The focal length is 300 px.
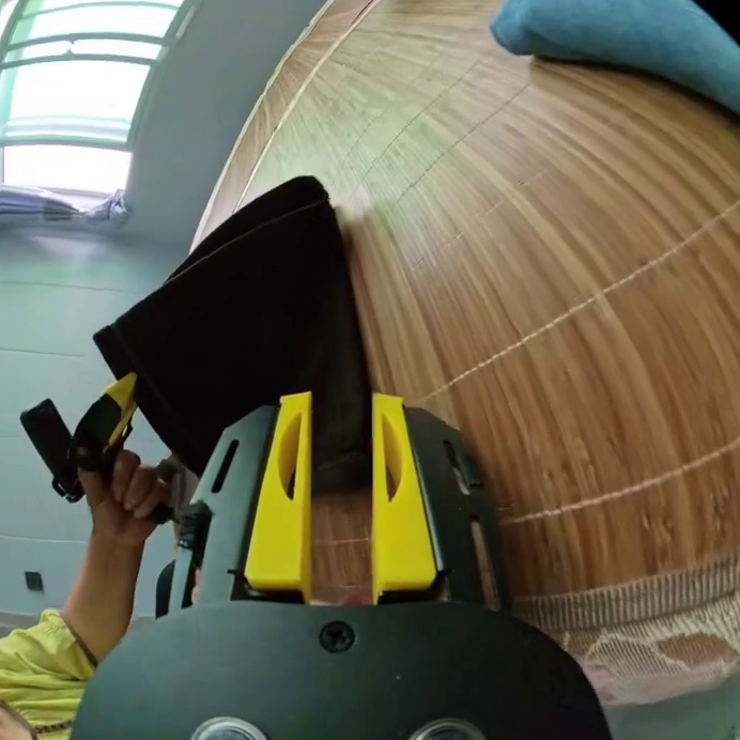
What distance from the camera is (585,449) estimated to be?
8.0 cm

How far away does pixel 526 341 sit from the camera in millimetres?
100

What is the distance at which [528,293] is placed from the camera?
0.334 feet

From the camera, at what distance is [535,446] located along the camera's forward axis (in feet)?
0.30

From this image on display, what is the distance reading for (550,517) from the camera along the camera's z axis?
0.08 meters

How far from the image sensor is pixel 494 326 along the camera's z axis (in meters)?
0.11

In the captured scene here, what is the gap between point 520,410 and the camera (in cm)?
9.8

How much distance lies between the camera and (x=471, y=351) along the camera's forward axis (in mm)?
117
